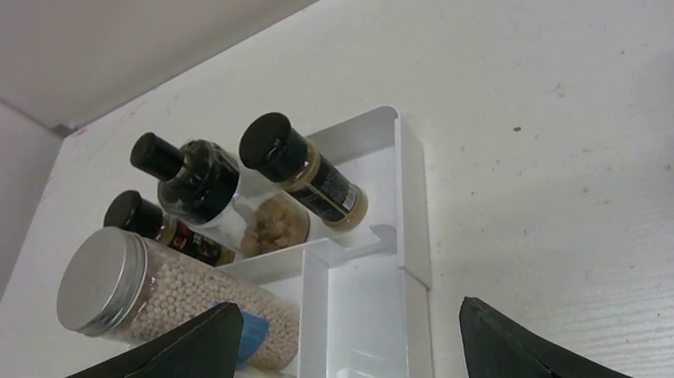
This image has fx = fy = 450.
the round cap located at (102, 282) forward separation from the gripper tips along the gripper's axis - 5.2 cm
gripper advance to level with the bottle located at (273, 147) - 14.5 cm
